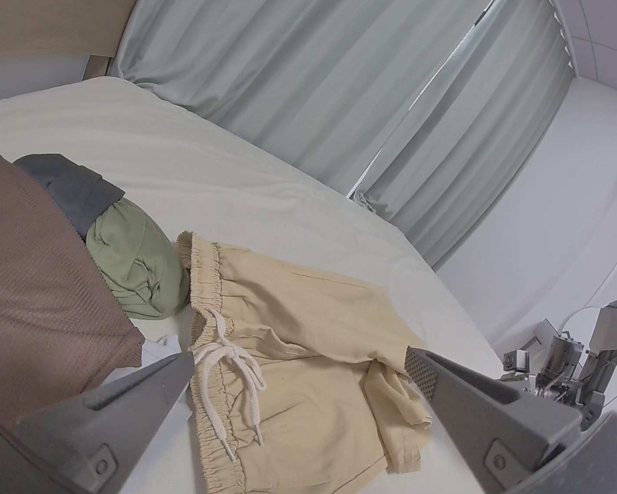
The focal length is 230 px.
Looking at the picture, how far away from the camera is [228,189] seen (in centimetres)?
47.5

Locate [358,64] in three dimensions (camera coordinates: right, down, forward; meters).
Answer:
(0.254, -0.882, 0.900)

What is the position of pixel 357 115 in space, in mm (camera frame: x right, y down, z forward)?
(264, -688, 1073)

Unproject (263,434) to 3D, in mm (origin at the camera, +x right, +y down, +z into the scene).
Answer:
(-37, 165, 162)

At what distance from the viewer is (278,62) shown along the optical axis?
83.8 centimetres

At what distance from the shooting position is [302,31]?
0.77 metres

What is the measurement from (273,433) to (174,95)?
1.17m

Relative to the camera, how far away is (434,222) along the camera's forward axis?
5.505 ft

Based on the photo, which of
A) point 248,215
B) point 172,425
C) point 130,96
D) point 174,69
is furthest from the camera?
point 174,69

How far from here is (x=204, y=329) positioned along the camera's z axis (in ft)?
0.57

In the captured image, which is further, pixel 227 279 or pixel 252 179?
pixel 252 179

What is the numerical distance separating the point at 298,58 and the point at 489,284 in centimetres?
221.9

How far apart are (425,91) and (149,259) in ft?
4.90

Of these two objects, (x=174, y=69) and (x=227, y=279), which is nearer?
(x=227, y=279)

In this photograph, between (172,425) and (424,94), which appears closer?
(172,425)

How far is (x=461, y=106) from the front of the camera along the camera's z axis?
3.604 ft

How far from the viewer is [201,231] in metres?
0.33

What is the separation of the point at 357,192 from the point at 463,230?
1178 millimetres

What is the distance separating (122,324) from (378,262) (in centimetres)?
70.9

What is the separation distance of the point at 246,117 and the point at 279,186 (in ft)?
1.69

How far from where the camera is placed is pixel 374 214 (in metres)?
1.50

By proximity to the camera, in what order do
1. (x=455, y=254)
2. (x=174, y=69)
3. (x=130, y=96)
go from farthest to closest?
1. (x=455, y=254)
2. (x=174, y=69)
3. (x=130, y=96)

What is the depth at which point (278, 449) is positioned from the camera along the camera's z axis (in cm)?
15.9
